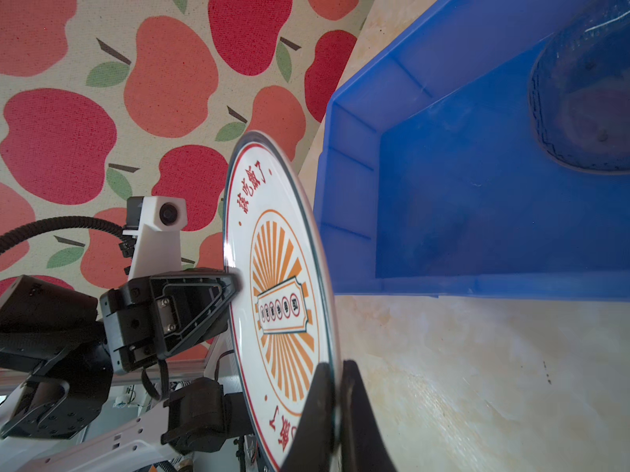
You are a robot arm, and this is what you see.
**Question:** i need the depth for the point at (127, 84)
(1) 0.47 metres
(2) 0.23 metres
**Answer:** 1

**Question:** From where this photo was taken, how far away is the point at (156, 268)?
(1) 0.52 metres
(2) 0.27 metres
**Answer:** 2

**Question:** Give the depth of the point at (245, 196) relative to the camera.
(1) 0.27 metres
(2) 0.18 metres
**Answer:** 2

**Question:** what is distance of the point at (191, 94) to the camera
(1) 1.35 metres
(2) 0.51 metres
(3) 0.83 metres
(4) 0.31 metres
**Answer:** 2

